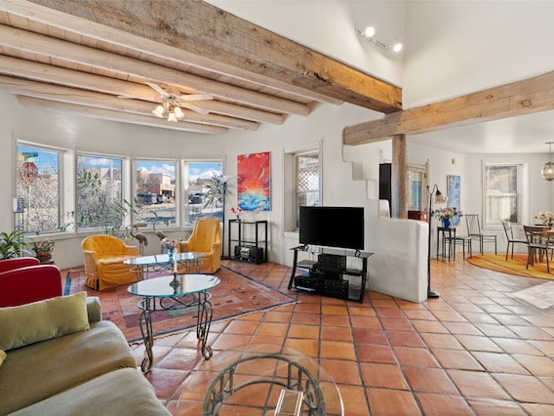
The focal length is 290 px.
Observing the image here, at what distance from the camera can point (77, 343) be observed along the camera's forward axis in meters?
1.81

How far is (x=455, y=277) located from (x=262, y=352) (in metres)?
4.27

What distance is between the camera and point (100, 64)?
318 centimetres

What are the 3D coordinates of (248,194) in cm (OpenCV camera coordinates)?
(-61, -28, 621)

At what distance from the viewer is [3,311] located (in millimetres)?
1848

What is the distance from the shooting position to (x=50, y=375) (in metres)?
1.51

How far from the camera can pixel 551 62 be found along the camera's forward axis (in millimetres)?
2571

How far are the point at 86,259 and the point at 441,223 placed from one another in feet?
22.9

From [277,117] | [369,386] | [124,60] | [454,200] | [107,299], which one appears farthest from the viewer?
[454,200]

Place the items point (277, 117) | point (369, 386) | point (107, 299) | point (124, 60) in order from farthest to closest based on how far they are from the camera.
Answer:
1. point (277, 117)
2. point (107, 299)
3. point (124, 60)
4. point (369, 386)

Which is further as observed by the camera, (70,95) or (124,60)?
(70,95)

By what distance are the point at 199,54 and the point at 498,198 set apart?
27.1ft

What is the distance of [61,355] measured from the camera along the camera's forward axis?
1680mm

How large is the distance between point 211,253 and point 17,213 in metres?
3.08

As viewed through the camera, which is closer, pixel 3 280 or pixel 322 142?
pixel 3 280

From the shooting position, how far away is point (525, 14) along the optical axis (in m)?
2.73

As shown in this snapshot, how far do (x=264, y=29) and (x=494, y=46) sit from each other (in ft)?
7.79

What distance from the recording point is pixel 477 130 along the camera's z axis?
5.05 m

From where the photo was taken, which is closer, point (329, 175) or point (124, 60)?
point (124, 60)

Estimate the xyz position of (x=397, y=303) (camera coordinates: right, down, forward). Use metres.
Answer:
(1.54, 1.21, 3.67)

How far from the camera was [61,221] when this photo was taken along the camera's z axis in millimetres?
5480

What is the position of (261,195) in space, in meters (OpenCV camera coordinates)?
(-0.30, -0.25, 6.00)

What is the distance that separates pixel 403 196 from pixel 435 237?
10.7 ft
